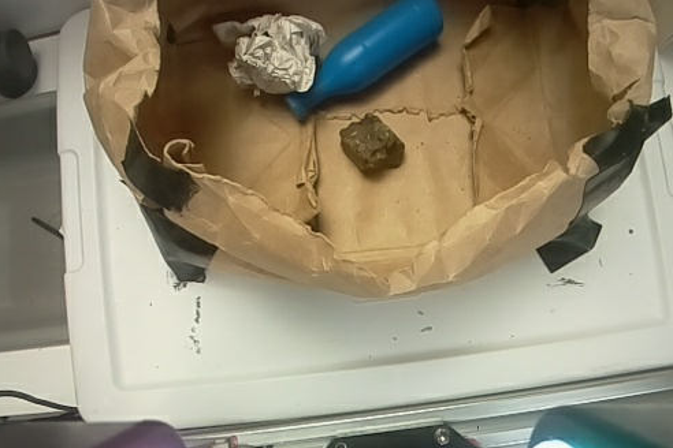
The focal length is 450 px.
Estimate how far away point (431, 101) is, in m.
0.29
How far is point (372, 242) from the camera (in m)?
0.29
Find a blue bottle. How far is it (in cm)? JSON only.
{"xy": [370, 49], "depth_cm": 27.3}
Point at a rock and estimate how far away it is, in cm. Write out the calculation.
Pixel: (372, 142)
Endpoints: (349, 124), (393, 168)
Apparent size = √((393 - 349)² + (168 - 124)²) = 62 px
Real size ≈ 4.0 cm
Depth = focal length · real size / apparent size = 450 · 4.0 / 62 = 29.0 cm
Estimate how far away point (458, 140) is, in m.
0.29
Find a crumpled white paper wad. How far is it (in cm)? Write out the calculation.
Pixel: (272, 52)
Endpoints: (268, 15), (268, 92)
Apparent size = 92 - 15 = 77 px
Real size ≈ 4.6 cm
Depth = focal length · real size / apparent size = 450 · 4.6 / 77 = 26.9 cm
